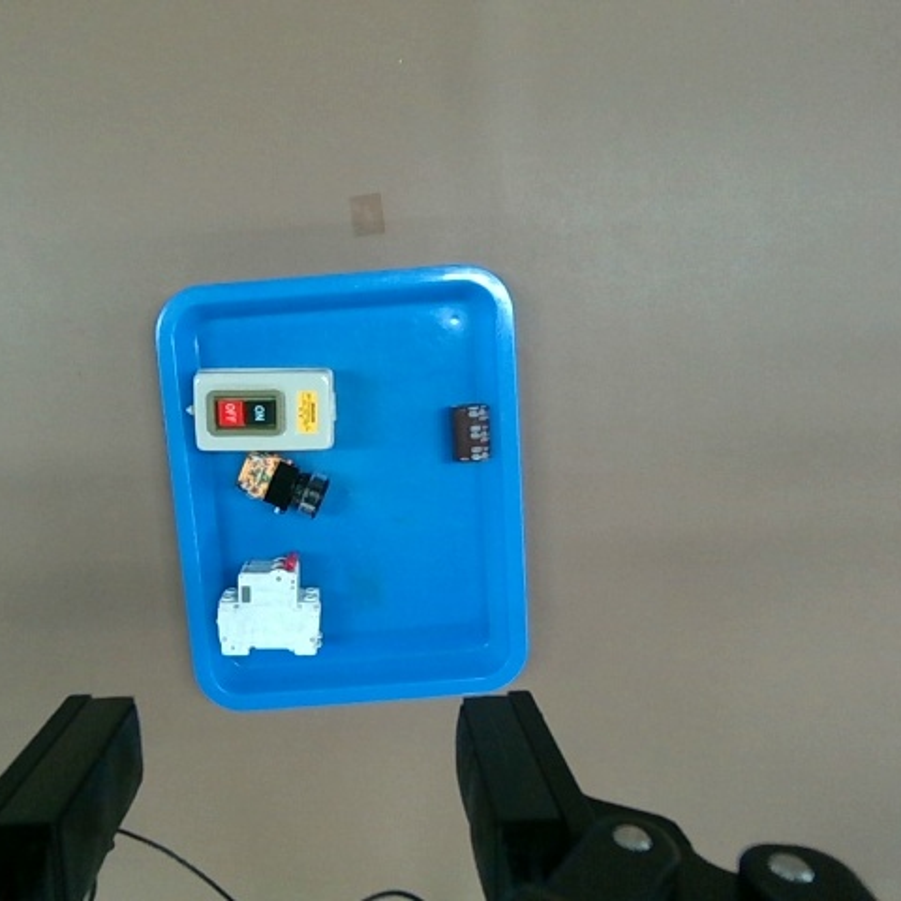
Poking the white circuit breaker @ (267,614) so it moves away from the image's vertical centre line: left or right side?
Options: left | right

right

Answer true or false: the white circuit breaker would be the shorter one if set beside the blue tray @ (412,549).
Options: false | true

true

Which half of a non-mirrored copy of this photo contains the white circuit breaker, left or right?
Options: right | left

left

